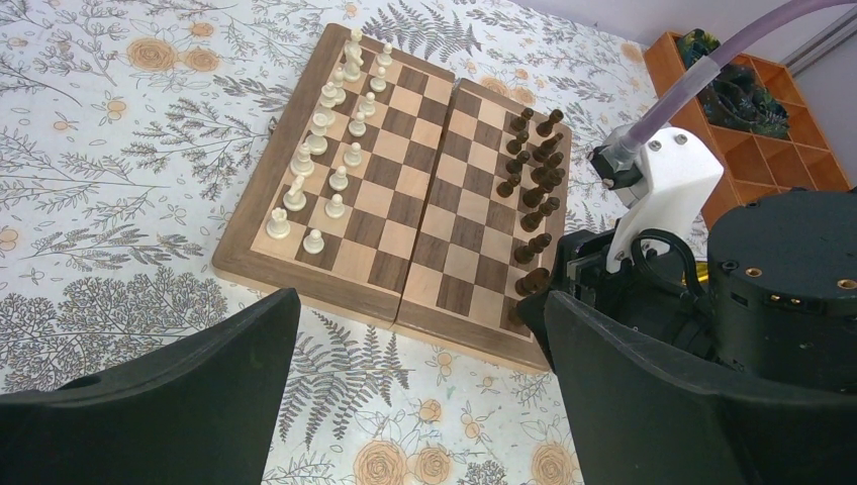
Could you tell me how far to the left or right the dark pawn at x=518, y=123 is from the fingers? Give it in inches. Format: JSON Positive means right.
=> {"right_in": 3.8}
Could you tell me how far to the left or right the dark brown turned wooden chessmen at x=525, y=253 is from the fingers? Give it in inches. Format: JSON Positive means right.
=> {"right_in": 3.4}
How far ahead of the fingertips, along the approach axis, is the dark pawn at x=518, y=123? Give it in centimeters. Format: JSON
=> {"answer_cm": 32.1}
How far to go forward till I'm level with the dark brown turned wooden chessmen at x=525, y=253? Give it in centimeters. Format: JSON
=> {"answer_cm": 16.9}
